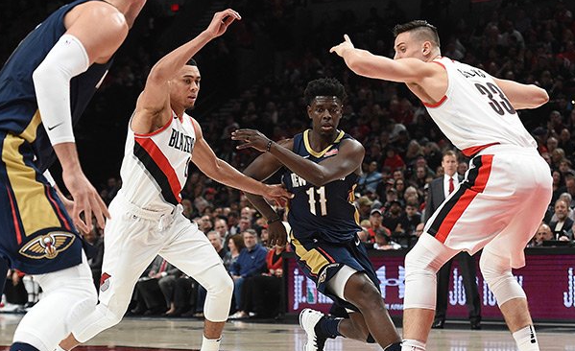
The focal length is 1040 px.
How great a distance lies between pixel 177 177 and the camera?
6.35 metres

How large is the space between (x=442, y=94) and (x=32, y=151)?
238 cm

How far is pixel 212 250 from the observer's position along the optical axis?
650 centimetres

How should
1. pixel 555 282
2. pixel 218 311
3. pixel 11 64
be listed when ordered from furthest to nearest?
pixel 555 282, pixel 218 311, pixel 11 64

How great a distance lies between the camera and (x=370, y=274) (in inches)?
264

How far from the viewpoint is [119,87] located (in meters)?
24.7

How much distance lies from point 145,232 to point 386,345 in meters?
1.60

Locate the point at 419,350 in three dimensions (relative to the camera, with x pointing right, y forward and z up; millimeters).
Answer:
(693, 5486, -923)

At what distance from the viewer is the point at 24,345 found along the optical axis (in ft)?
13.2

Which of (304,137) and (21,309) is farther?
(21,309)

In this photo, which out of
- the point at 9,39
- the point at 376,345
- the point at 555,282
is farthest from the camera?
the point at 9,39

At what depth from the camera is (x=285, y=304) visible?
14612 mm

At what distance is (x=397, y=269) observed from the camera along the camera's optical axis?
44.4 feet

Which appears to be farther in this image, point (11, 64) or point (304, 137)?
point (304, 137)

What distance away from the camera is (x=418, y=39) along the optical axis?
19.4ft

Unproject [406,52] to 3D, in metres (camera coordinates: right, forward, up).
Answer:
(0.68, 5.93, 0.70)

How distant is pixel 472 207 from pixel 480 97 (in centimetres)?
63

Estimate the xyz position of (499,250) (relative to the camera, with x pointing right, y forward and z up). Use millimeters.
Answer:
(1184, 5820, -421)

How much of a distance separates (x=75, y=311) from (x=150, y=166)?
2.27 m

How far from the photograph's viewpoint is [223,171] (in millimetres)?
6648

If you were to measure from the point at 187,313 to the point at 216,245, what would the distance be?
1.50 meters

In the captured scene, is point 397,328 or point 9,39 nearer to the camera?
point 397,328

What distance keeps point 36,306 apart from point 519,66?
15875mm
